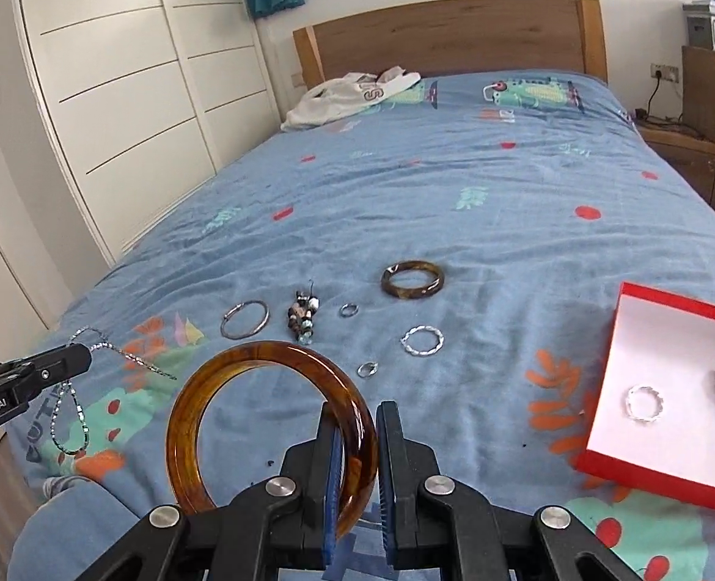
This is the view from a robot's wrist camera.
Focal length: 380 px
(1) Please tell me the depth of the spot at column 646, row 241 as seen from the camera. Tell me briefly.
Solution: About 16.5 inches.
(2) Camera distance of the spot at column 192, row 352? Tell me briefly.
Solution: About 17.8 inches from the camera.
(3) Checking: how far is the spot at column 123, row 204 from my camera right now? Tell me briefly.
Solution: 47.6 inches.
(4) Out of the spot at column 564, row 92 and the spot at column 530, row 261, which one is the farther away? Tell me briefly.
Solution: The spot at column 564, row 92.
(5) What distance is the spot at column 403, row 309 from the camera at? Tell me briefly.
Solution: Maybe 16.5 inches.
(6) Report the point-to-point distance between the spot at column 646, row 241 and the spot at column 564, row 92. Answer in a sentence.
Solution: My estimate is 40.9 inches.
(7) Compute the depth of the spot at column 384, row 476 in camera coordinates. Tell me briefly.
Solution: Around 3.3 inches.
